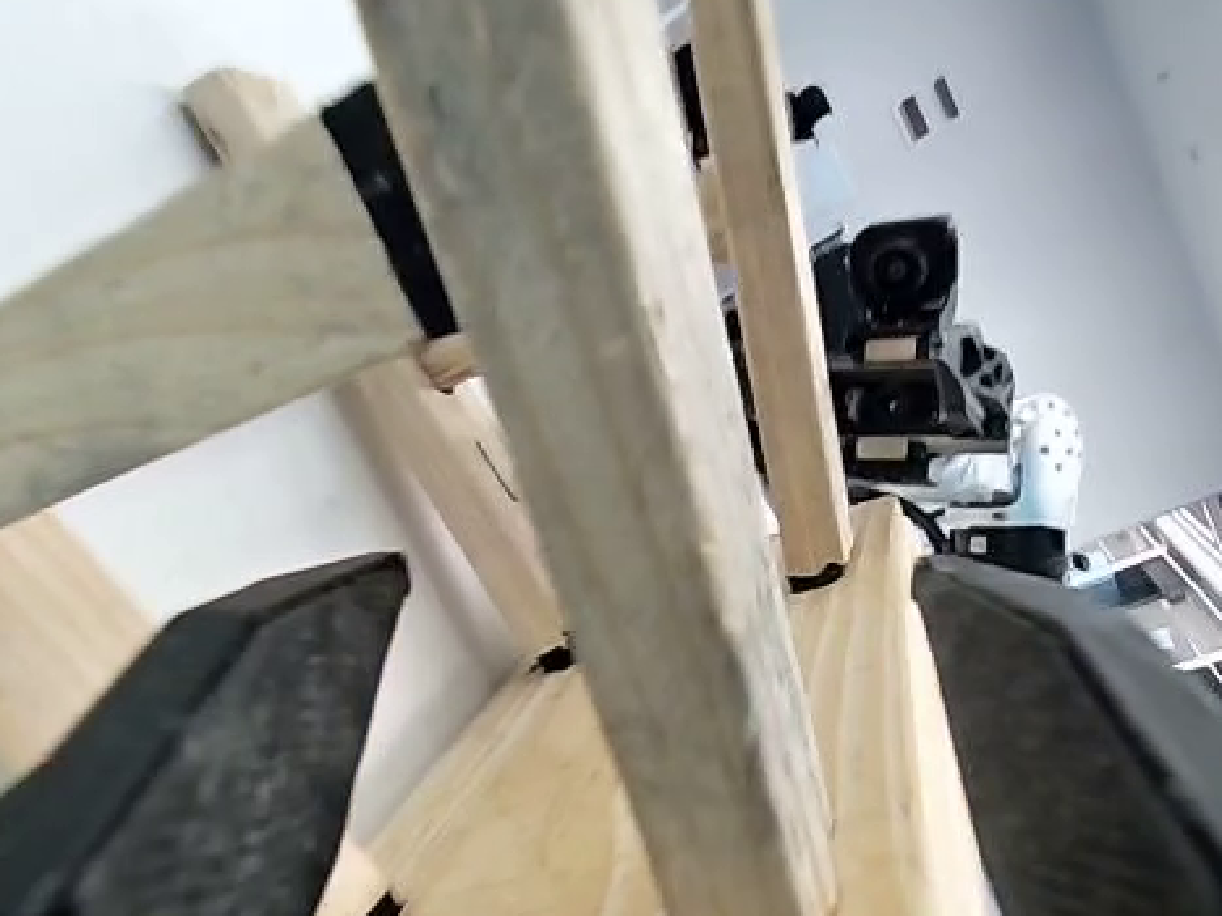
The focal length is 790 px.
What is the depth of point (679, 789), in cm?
7.8
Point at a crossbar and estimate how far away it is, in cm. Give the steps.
Position in the image: (98, 365)
Edges: (57, 269), (152, 459)
Span in the image = sqrt((152 - 57)^2 + (459 - 269)^2) = 212 px
True span ≈ 2.6 cm
Distance from the camera = focal length * true span / span in the image = 790 * 2.6 / 212 = 9.7 cm
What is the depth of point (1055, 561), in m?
0.381
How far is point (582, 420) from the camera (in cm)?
6.6
